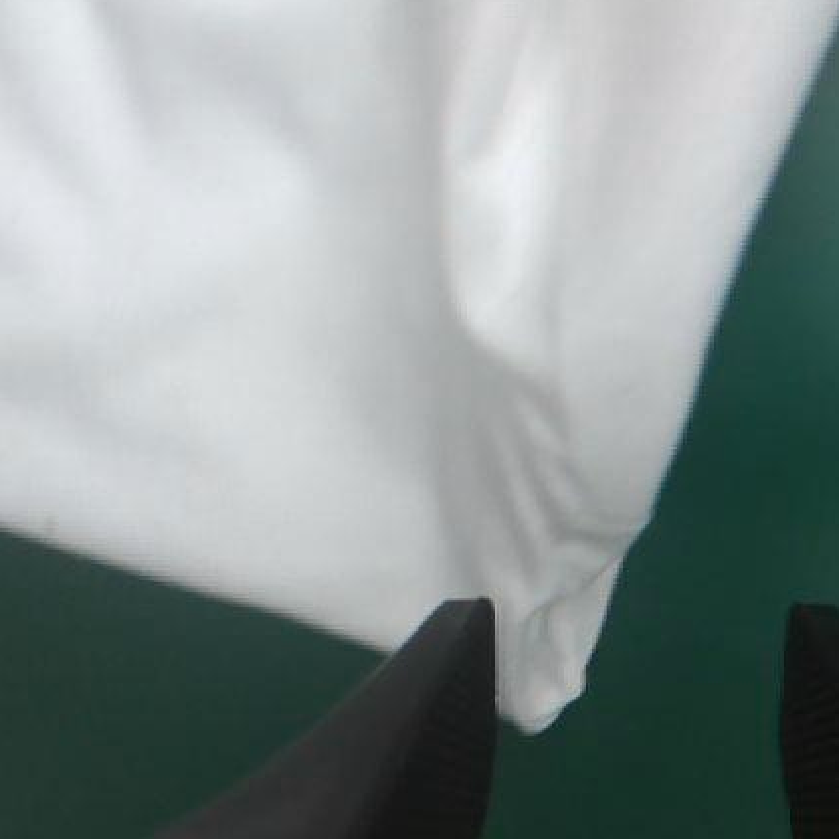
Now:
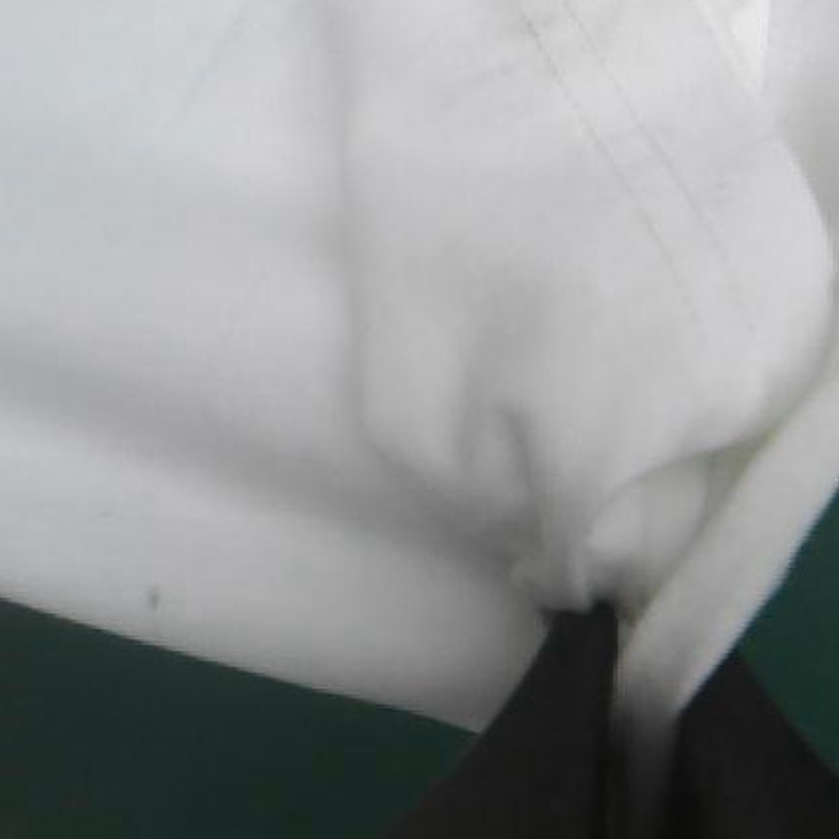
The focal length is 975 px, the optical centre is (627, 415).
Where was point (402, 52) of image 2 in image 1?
out of view
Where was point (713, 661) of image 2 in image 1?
on the gripper
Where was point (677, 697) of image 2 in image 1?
on the gripper
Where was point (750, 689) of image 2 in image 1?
on the gripper
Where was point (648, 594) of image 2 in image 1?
moved
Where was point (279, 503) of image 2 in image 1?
out of view
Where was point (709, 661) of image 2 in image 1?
on the gripper
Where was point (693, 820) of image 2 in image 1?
on the gripper
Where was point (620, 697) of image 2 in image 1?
on the gripper
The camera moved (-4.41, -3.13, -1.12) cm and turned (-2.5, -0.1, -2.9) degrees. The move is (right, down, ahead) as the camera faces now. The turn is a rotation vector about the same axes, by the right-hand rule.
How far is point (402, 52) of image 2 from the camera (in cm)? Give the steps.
In image 1: out of view, so can't triangulate
Depth ≈ 13.4 cm
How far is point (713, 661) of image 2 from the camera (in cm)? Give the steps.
In image 1: it moves with the camera, so can't triangulate
Depth ≈ 10.1 cm
